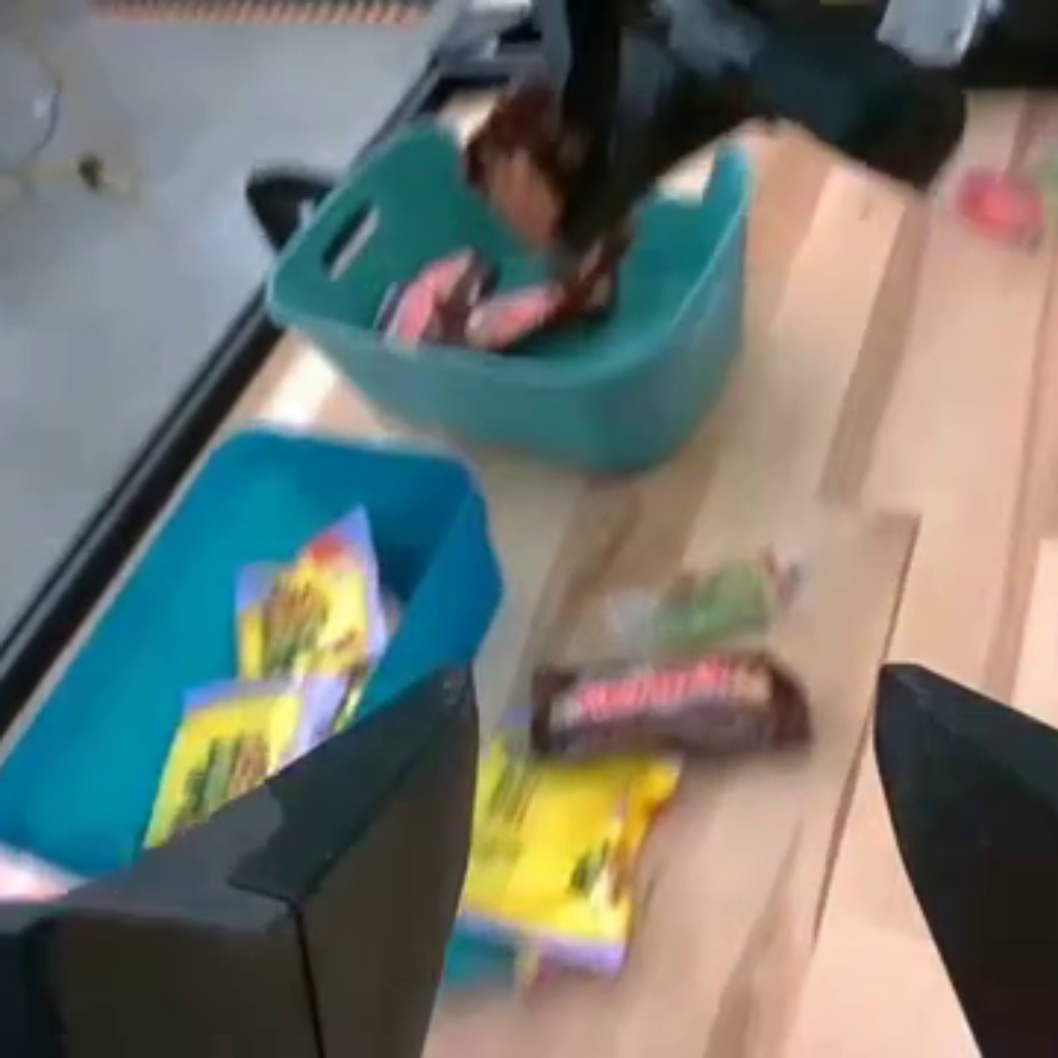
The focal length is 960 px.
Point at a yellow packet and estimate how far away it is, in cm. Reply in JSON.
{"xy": [562, 812], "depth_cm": 33.0}
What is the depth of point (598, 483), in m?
0.423
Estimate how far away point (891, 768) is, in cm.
10.1
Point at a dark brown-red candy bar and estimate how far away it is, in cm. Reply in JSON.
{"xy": [718, 703], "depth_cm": 32.8}
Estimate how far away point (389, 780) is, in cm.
7.6
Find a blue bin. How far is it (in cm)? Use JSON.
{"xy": [595, 401], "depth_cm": 36.6}
